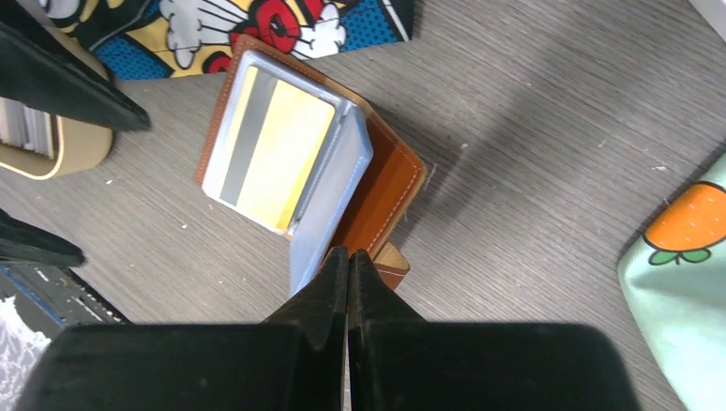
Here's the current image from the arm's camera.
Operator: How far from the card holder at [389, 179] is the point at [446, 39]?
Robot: 78 mm
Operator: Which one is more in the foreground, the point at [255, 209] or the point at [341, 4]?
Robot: the point at [341, 4]
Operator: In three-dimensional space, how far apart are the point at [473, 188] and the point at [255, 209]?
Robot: 129 mm
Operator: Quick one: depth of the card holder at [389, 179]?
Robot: 181 mm
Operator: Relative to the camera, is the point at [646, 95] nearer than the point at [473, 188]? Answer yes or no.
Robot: yes
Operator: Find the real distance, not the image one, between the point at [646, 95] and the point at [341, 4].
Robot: 146 mm
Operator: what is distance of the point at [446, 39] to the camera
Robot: 200 mm
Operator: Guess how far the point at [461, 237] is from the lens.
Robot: 226 mm
